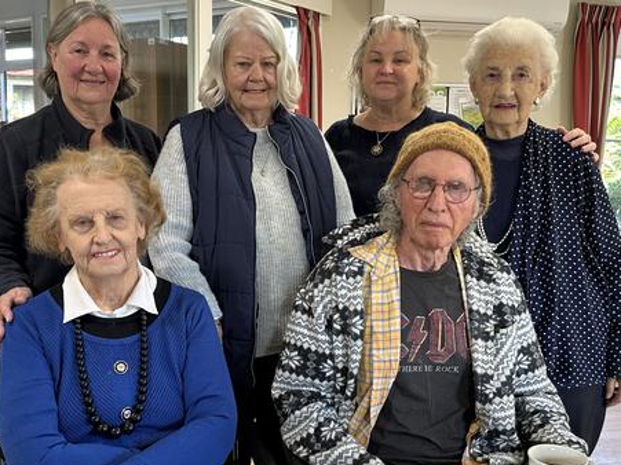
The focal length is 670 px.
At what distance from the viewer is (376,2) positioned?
200 inches

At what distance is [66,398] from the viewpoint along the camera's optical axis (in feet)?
4.42

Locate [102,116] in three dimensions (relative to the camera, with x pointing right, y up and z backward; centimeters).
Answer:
(-56, 31, -180)

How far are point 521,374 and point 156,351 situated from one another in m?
0.83

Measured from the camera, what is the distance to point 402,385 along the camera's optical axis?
1.50 m

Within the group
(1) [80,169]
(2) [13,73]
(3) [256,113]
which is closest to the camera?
(1) [80,169]

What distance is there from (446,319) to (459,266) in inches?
5.3

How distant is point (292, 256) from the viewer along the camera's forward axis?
1.66 m

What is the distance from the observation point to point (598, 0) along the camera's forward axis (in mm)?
5426

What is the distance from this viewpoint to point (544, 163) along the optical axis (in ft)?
5.73

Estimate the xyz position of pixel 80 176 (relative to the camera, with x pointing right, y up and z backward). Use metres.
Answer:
(-0.48, 0.12, -1.40)

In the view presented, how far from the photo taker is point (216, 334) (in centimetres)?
147

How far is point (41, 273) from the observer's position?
1623mm

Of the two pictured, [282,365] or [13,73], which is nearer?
[282,365]

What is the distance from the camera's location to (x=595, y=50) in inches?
212

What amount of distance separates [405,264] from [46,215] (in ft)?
2.63

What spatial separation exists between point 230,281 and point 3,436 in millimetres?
576

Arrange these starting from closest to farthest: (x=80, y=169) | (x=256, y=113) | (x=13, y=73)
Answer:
(x=80, y=169)
(x=256, y=113)
(x=13, y=73)

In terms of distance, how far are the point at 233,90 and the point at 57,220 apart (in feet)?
1.78

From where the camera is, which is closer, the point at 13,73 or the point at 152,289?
the point at 152,289

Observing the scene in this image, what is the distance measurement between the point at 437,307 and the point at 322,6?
386 centimetres

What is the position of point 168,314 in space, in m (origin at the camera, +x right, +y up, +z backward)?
(-0.30, -0.17, -1.43)

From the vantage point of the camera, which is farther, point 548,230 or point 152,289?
point 548,230
